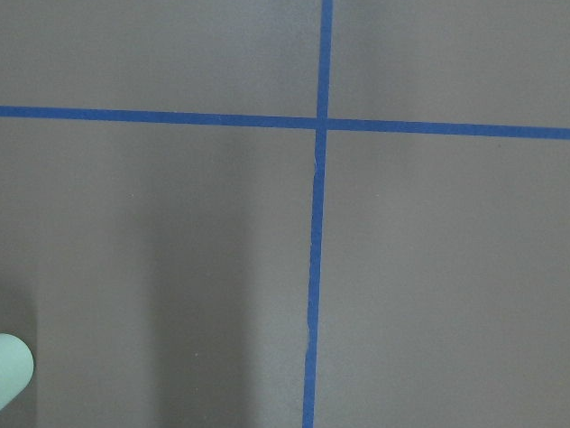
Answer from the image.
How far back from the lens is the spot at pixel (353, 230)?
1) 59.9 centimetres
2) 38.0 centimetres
2
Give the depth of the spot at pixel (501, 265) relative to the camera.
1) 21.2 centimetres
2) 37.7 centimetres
2
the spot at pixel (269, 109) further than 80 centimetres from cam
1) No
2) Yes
1
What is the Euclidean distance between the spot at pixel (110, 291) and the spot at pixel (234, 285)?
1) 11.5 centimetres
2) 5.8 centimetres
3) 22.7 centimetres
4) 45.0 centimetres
1
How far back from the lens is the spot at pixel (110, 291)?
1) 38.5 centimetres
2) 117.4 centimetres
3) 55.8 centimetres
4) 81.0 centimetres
1
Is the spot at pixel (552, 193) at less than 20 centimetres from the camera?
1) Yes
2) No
2
